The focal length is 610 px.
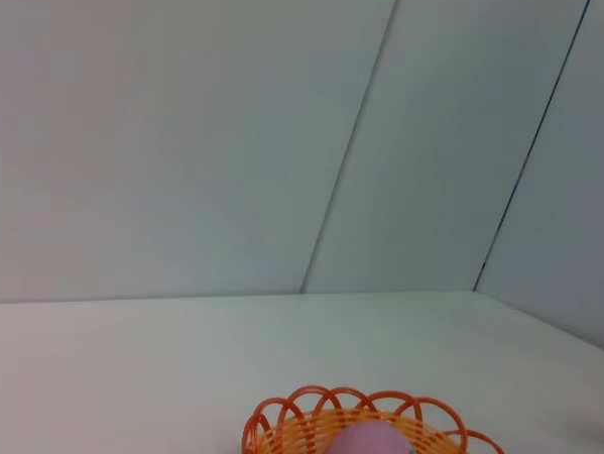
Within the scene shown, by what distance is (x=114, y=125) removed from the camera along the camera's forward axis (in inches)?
18.26

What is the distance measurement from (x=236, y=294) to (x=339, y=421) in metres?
0.272

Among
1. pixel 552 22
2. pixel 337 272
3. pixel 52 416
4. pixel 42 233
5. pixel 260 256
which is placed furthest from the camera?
pixel 552 22

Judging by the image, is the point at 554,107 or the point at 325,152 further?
the point at 554,107

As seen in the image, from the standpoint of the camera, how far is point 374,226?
0.732 meters

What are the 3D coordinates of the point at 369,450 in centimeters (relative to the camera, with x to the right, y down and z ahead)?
(3.2, 10.7, 29.6)

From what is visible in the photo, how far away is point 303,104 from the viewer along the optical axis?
0.580m

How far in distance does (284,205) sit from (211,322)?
14.8 centimetres

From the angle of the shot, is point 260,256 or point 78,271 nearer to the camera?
point 78,271

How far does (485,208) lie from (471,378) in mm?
370

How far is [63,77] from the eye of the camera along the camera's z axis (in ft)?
1.400

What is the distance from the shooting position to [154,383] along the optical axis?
1.327 ft

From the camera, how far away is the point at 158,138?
1.616 feet

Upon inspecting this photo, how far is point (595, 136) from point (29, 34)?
0.764 m

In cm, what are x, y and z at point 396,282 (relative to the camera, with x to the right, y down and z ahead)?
(12.6, 7.4, 81.3)

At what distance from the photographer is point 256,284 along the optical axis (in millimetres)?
631

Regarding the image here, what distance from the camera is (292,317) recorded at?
0.604m

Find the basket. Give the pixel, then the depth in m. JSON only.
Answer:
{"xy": [296, 440], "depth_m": 0.339}
